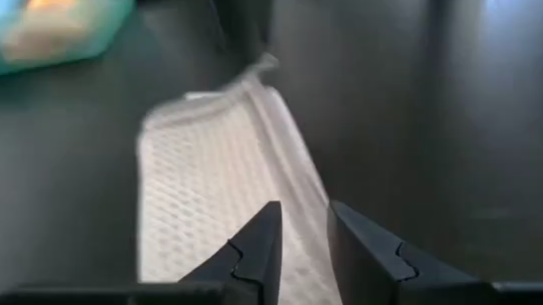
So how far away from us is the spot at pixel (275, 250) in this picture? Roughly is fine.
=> about 8 cm
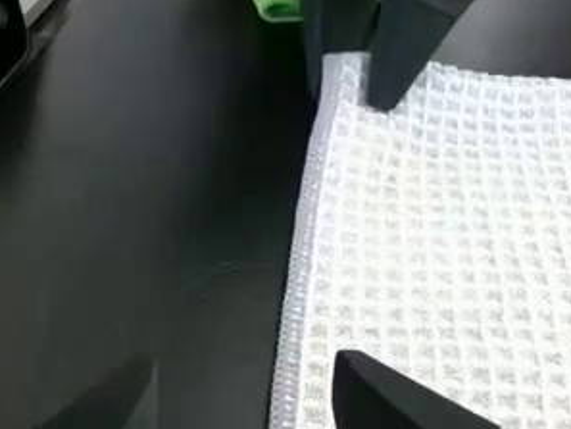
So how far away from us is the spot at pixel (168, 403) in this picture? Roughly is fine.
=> about 16 cm
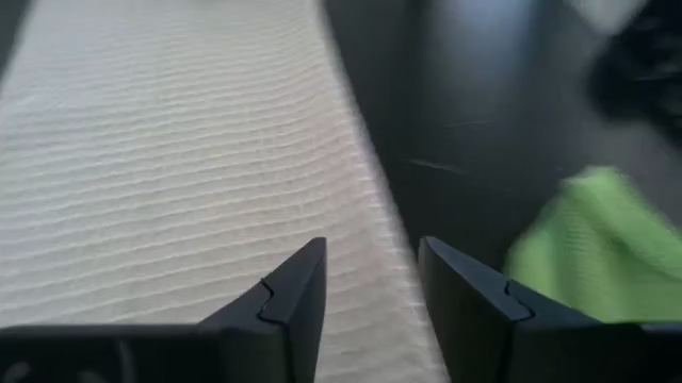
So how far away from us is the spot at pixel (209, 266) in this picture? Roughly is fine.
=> about 15 cm
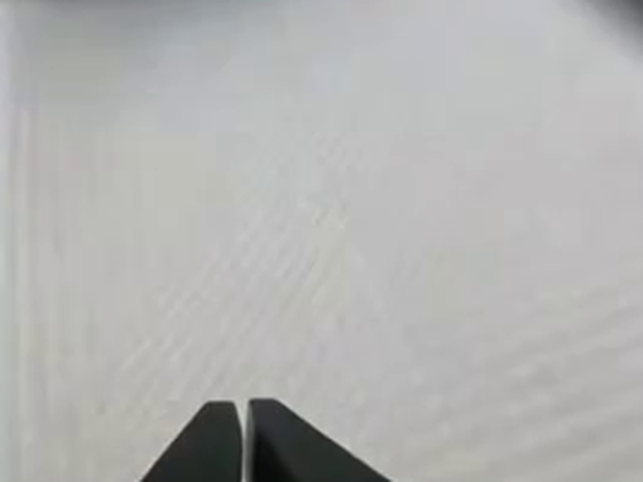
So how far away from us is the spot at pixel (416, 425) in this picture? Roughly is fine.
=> about 17 cm
